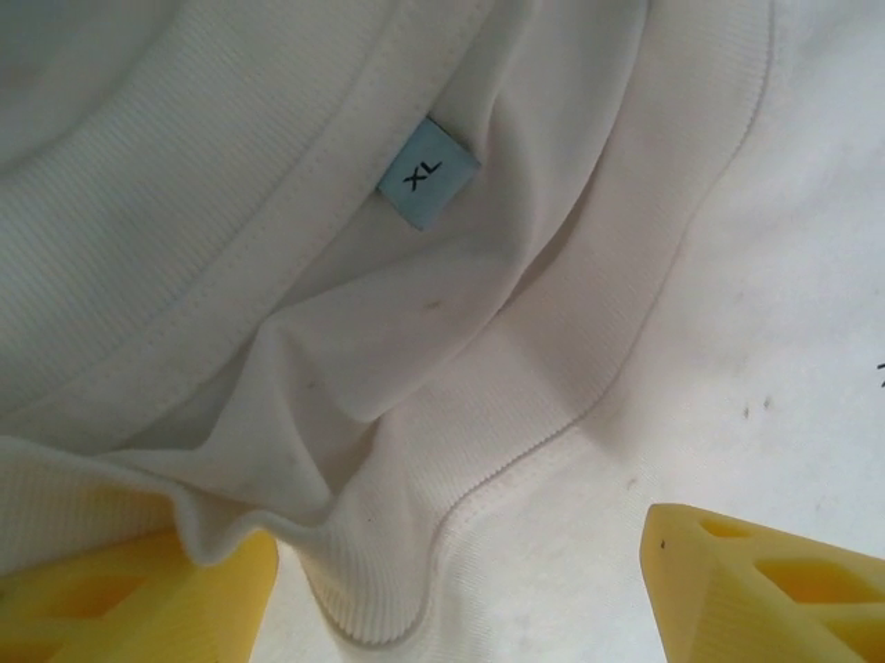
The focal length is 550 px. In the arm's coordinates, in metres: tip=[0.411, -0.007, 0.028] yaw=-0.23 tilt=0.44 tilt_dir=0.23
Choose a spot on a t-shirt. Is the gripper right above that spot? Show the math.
T-shirt: pixel (452, 408)
Spot straight below the gripper: (425, 493)
Gap right in the picture ≈ 0.007 m
Gap up in the picture ≈ 0.016 m
Picture right, in the arm's axes = (cos(yaw), sin(yaw)) = (cos(-0.23), sin(-0.23)) = (0.974, -0.228)
Picture up, in the arm's axes = (-sin(yaw), cos(yaw)) = (0.228, 0.974)
Move = gap right × picture right + gap up × picture up = 0.007 × (0.974, -0.228) + 0.016 × (0.228, 0.974) = (0.010, 0.014) m
Target = tip + move = (0.411, -0.007) + (0.010, 0.014) = (0.421, 0.007) m
Length of the move = √(0.010² + 0.014²) = 0.017 m
Lined up (within 0.02 m)? 0.017 < 0.02, so yes
